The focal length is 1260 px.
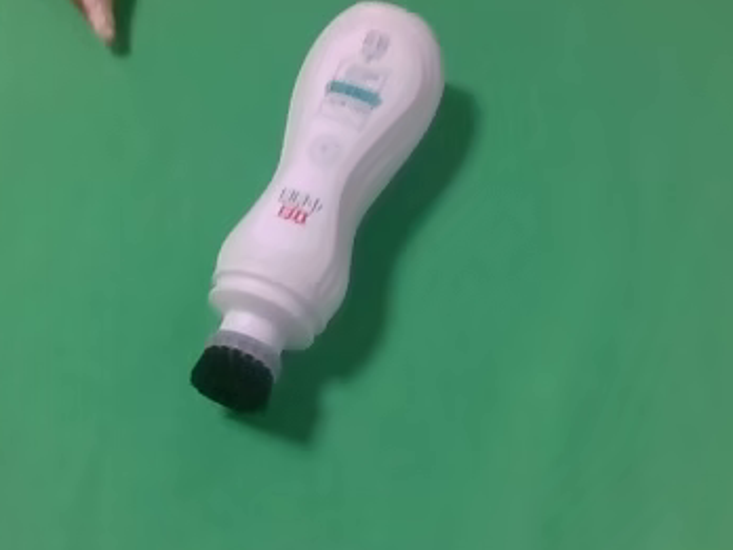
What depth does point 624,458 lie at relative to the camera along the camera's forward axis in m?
0.420

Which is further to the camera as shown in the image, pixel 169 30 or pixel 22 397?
pixel 169 30

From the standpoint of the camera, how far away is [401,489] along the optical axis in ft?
1.352

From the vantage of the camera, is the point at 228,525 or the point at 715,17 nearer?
the point at 228,525

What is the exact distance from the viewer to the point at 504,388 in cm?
42.7

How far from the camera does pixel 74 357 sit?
1.402 ft

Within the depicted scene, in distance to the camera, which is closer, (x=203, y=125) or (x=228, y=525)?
(x=228, y=525)

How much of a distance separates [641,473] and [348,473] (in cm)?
9.4

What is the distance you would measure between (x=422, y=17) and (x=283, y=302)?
148 millimetres

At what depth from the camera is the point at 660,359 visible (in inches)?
17.10

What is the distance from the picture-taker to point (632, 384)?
1.411ft

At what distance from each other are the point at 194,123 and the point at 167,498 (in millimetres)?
141

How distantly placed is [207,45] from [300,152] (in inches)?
3.37

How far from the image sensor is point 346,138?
420mm

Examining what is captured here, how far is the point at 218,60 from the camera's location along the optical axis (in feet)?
1.567

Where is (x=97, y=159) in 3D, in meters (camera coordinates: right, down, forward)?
(-0.098, -0.042, 0.459)

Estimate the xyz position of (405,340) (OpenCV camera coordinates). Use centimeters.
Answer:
(1.3, 2.2, 43.3)

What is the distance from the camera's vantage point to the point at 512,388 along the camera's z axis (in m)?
0.428

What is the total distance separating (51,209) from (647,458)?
22.2 centimetres

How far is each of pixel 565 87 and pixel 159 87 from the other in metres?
0.150

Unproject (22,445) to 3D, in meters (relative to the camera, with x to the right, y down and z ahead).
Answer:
(-0.114, 0.057, 0.414)
